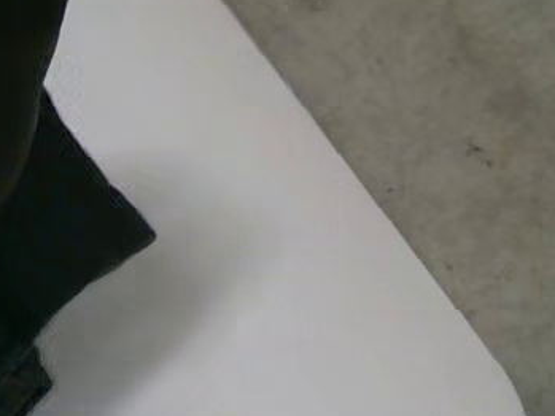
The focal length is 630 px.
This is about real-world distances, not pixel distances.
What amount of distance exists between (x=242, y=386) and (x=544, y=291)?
1.294ft

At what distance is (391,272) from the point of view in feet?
1.745

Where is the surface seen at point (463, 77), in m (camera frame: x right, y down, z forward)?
(0.168, -0.119, 0.550)

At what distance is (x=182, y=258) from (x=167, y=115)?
0.108 m

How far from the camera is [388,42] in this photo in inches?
22.16

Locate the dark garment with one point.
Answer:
[70, 232]

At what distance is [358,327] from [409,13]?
29.2cm

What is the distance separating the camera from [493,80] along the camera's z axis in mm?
542

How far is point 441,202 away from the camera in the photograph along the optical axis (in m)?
0.592

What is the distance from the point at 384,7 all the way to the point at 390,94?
0.080m

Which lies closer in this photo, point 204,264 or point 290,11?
point 204,264

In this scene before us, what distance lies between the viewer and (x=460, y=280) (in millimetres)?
609

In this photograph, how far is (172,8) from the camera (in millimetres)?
491

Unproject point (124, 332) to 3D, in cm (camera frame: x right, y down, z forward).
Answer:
(-6.1, 5.0, 26.3)

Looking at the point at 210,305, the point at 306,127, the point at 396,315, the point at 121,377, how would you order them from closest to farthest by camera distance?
the point at 121,377 → the point at 210,305 → the point at 396,315 → the point at 306,127

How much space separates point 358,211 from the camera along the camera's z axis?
555mm

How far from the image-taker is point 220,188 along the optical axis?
0.388m

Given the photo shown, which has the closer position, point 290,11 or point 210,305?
point 210,305
